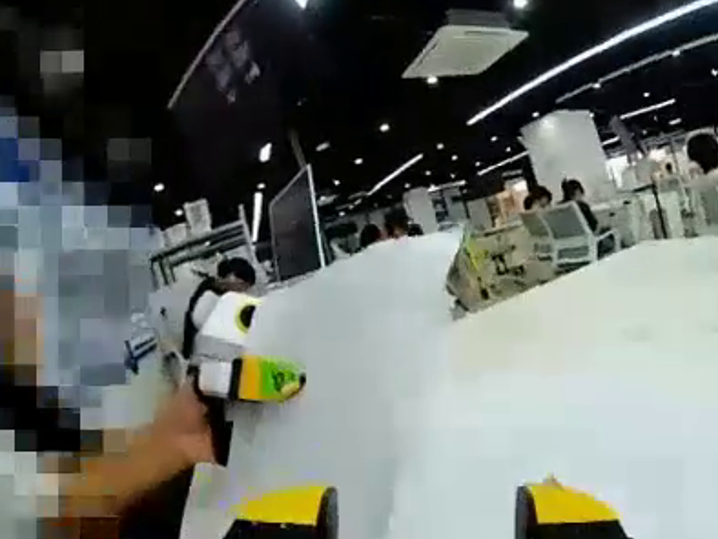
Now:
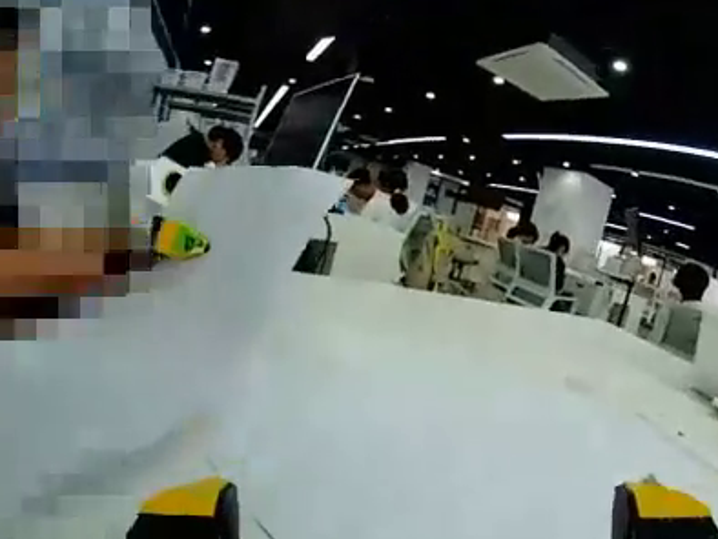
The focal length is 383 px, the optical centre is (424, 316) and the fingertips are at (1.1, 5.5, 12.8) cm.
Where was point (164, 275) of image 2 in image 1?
[266, 425]
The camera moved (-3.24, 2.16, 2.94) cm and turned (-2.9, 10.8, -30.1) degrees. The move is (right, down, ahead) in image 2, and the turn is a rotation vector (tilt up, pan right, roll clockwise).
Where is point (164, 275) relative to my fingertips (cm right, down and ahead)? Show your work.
Match in image 1: (266, 425)
Lens distortion: too large to triangulate
Depth by eye ≈ 23.9 cm
Right of the camera ≈ -19.6 cm
Down from the camera ≈ -3.1 cm
From the fingertips = (right, down, depth) - fingertips = (-19.6, -3.1, 23.9) - (1.1, 5.5, 12.8) = (-20.7, -8.6, 11.1) cm
Would closing now pinch that exact spot? no
